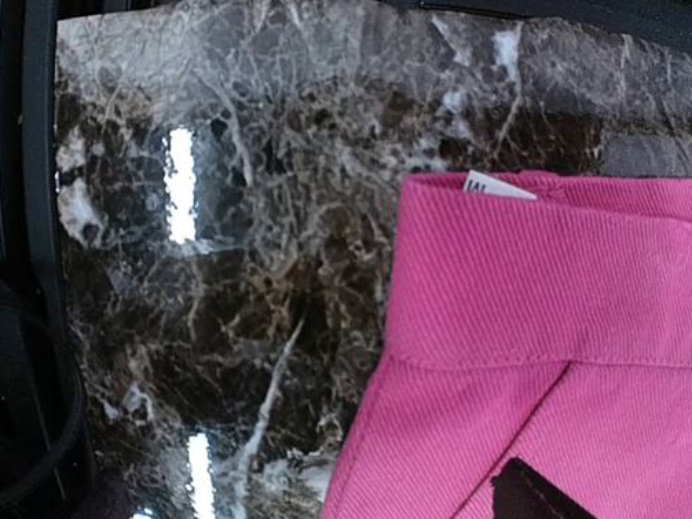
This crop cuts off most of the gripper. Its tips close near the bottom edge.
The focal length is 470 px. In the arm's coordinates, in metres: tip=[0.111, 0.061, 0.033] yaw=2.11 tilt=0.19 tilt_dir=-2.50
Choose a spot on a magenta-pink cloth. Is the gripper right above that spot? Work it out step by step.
Magenta-pink cloth: pixel (571, 328)
Spot straight below the gripper: (314, 426)
Error right in the picture: about 0.062 m
Error up in the picture: about 0.030 m
Picture right, in the arm's axes = (cos(yaw), sin(yaw)) = (cos(2.11), sin(2.11)) = (-0.513, 0.858)
Picture up, in the arm's axes = (-sin(yaw), cos(yaw)) = (-0.858, -0.513)
Move = error right * picture right + error up * picture up = 0.062 * (-0.513, 0.858) + 0.030 * (-0.858, -0.513) = (-0.058, 0.038) m
Target = tip + move = (0.111, 0.061) + (-0.058, 0.038) = (0.053, 0.099) m
Length of the move = sqrt((-0.058)^2 + 0.038^2) = 0.069 m
Lined up (within 0.02 m)? 0.069 >= 0.02, so no
